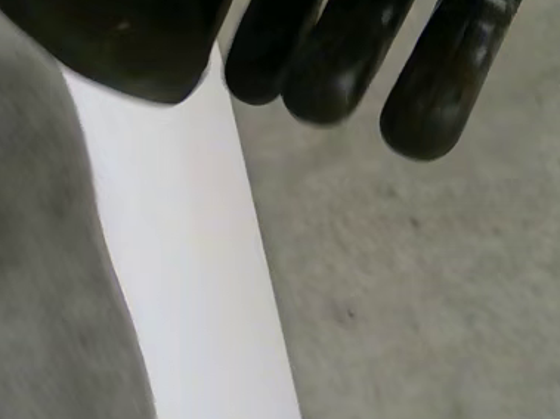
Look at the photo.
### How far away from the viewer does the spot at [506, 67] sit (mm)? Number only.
597

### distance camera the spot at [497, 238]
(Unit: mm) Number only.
594

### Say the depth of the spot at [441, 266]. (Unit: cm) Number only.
61.0

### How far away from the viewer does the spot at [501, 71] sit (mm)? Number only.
598

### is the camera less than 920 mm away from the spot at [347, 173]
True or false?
true

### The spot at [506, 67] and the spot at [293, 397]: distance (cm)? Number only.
40.9

